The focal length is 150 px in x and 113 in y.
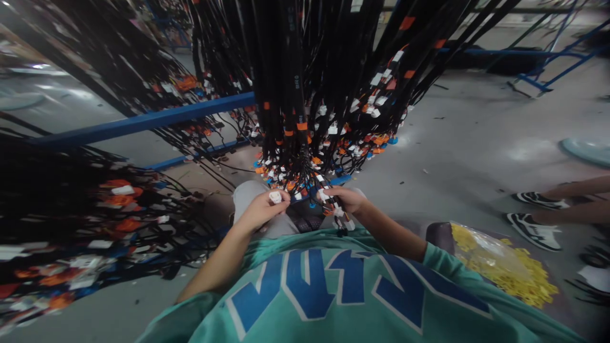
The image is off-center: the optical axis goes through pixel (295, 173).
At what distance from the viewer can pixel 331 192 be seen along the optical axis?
0.303 m

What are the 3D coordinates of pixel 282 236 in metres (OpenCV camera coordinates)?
(-0.034, 0.213, 0.387)

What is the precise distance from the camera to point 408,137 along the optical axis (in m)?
1.421

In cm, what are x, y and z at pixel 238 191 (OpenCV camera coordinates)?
(-20.3, 8.5, 53.6)

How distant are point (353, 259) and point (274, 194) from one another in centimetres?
16.7

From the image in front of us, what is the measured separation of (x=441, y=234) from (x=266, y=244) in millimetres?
565

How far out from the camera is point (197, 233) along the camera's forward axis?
26.42 inches

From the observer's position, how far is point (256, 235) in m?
0.363

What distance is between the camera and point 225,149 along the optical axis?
3.226 feet

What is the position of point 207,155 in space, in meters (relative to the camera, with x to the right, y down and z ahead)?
(-0.560, -0.151, 0.955)

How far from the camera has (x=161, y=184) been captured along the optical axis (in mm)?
567

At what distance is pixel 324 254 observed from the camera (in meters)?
0.190

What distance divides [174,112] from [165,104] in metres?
0.162

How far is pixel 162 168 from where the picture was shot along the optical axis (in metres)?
1.034

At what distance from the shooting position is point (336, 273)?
16.5cm

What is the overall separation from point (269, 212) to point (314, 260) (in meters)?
0.131
